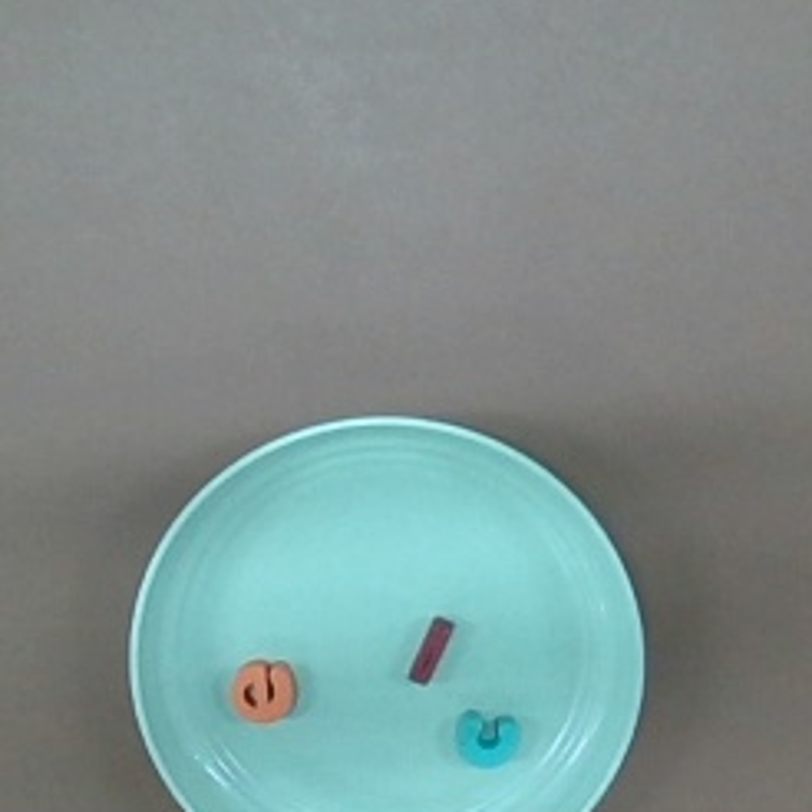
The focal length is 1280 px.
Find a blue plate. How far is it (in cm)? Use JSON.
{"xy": [325, 549], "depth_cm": 50.2}
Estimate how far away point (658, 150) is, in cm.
47.4
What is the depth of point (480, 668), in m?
0.51
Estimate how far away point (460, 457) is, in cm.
48.4
